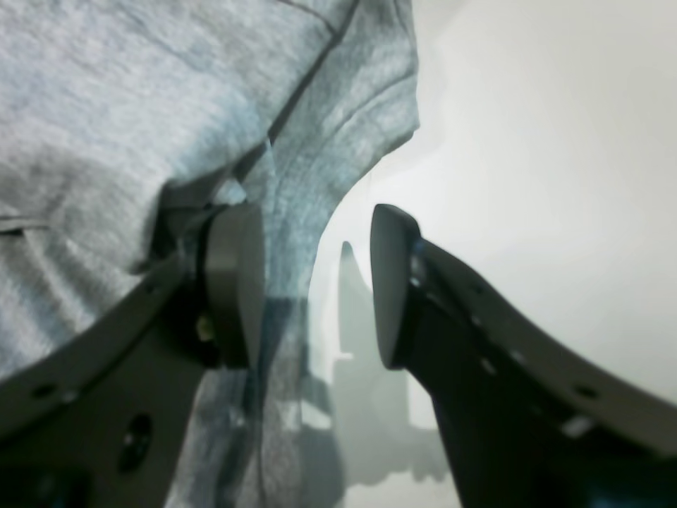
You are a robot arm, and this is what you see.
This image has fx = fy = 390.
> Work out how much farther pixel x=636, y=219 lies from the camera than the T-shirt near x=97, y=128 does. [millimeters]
44 millimetres.
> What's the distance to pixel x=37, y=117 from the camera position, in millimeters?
123 millimetres.
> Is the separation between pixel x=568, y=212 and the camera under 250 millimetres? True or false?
True.
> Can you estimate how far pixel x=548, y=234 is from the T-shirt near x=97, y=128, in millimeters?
170 millimetres.
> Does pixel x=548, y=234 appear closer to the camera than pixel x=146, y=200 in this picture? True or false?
False.
